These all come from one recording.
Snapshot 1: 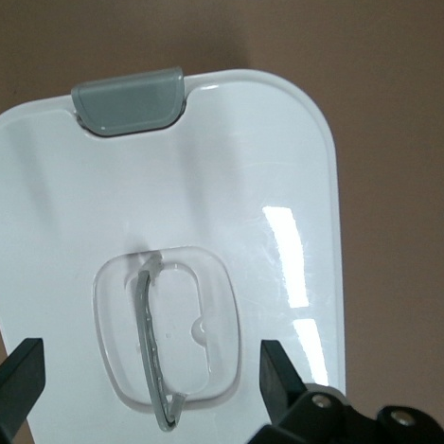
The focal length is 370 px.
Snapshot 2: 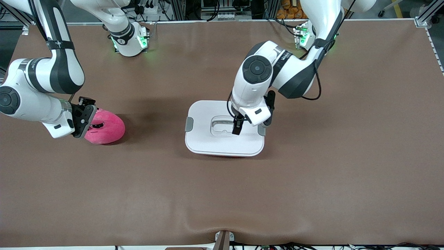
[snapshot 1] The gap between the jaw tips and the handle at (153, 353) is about 0.087 meters.
